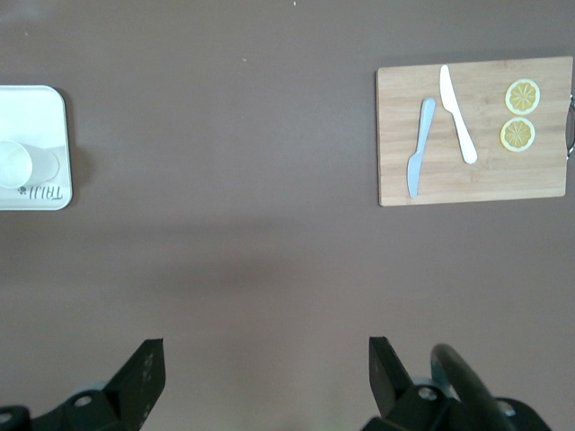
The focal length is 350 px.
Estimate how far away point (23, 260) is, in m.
0.661
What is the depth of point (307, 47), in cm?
60.2
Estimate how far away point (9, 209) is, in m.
0.645
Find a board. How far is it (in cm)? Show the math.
Position in the image: (473, 171)
Edges: (471, 62), (479, 201)
Apparent size = sqrt((479 - 471)^2 + (201 - 62)^2) = 139 px
Real size: about 24.2 cm
Distance = focal length * real size / apparent size = 350 * 24.2 / 139 = 60.9 cm
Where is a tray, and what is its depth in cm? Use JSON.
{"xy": [35, 111], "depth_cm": 61.8}
